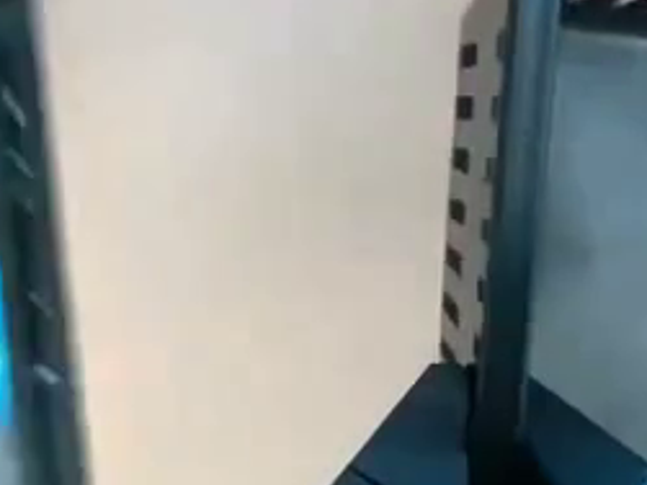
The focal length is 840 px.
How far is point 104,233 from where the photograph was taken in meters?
0.236

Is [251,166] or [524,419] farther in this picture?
[251,166]

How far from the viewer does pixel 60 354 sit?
238 mm

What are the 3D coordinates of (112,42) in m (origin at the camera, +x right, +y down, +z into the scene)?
(-0.056, -0.053, 0.234)

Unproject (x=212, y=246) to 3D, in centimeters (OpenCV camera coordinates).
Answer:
(-2.9, 0.1, 23.4)

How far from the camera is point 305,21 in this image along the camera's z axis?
230 millimetres

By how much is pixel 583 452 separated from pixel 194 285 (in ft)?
0.556

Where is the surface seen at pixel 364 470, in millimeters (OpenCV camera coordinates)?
(4, 20, 74)

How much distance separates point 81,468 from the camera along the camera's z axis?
240 mm

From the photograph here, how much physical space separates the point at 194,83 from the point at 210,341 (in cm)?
7.0

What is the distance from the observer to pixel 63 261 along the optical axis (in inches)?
9.35

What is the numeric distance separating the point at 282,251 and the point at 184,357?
0.040 meters

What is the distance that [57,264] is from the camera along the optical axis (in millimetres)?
238

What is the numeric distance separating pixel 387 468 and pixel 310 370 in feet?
0.526

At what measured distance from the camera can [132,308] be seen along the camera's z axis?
0.776 feet

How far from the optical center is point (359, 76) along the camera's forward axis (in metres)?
0.229

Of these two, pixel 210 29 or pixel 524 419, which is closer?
pixel 524 419

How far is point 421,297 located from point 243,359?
0.171 ft

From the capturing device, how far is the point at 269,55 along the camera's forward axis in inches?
9.08

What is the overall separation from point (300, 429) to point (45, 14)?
0.132m
